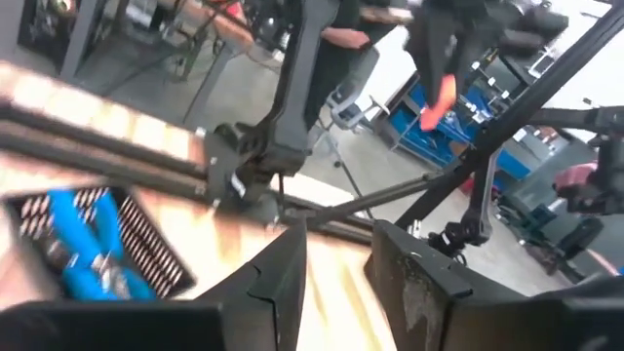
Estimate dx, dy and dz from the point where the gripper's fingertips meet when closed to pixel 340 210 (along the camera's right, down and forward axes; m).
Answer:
(0.040, 0.040, 0.487)

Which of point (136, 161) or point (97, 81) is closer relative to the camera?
point (136, 161)

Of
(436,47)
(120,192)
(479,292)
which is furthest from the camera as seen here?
(120,192)

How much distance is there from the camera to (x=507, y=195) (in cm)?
576.9

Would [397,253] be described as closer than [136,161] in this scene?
Yes

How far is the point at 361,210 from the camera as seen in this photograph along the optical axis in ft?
1.97

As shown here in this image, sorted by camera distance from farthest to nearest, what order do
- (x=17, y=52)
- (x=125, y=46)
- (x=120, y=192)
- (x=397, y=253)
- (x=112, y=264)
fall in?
(x=125, y=46) > (x=17, y=52) > (x=120, y=192) > (x=112, y=264) > (x=397, y=253)

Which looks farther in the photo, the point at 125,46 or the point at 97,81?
the point at 125,46

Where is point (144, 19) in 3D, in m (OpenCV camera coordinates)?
(-1.389, -1.303, 2.563)

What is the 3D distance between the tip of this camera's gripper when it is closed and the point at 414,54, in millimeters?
257

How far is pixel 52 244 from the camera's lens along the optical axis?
28.0 cm

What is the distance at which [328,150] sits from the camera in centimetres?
331.6

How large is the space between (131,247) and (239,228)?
176 millimetres

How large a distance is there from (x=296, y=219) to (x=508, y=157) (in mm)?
6189

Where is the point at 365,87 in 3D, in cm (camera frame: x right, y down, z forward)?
(51.5, -92.5, 318.7)

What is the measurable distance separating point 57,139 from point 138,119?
0.503ft

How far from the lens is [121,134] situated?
19.29 inches

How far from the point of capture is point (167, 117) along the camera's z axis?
182.7 centimetres

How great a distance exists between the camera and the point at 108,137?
447 mm

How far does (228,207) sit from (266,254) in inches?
16.86

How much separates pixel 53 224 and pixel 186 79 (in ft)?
7.57

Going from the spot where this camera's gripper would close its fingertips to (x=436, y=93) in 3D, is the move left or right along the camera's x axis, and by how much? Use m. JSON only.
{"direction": "right", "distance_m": 0.099}

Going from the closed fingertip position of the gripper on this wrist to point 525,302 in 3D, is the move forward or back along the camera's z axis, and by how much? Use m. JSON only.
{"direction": "back", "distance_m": 0.069}

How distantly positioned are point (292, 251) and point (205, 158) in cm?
51.5

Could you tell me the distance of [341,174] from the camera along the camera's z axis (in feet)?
10.30

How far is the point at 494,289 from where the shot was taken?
6.1 cm

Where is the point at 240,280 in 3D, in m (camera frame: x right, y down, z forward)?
(-0.015, 0.021, 0.065)
